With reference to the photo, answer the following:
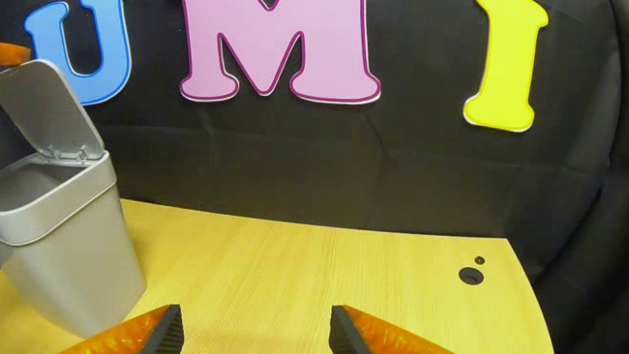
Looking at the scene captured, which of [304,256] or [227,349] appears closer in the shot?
[227,349]

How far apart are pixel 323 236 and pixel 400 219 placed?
171mm

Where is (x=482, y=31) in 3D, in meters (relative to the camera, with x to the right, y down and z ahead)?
(0.295, -0.269, 0.407)

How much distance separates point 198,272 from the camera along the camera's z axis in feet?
1.78

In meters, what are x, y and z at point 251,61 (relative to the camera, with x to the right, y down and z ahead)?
(-0.100, -0.228, 0.493)

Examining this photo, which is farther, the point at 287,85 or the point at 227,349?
the point at 287,85

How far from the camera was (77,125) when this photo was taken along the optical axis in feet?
1.04

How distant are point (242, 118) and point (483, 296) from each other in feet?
1.96

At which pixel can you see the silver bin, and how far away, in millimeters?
(59, 240), 271 millimeters

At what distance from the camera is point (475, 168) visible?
21.33 inches

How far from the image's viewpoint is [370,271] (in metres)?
0.56

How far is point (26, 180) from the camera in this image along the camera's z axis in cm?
36.0

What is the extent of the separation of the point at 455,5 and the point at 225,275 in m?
0.68

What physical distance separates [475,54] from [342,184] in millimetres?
380

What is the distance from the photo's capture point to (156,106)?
56.3 centimetres

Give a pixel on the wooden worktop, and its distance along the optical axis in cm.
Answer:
[321, 267], 57.4 cm

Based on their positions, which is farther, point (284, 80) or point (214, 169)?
point (214, 169)

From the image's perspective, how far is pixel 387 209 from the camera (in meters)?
0.63

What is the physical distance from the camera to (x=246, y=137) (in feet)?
1.92
